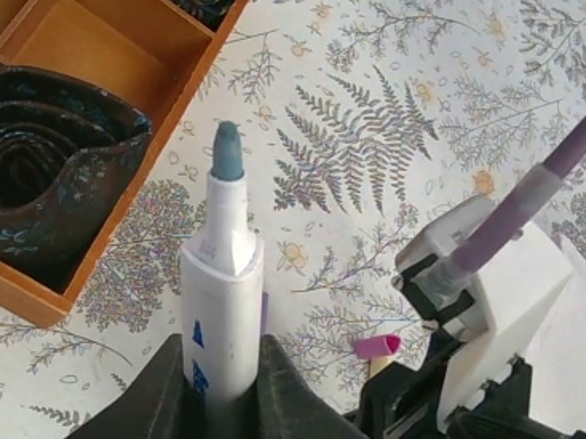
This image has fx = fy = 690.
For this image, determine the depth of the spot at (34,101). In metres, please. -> 0.303
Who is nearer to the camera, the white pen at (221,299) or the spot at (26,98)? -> white pen at (221,299)
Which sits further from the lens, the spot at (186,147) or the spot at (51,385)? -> spot at (186,147)
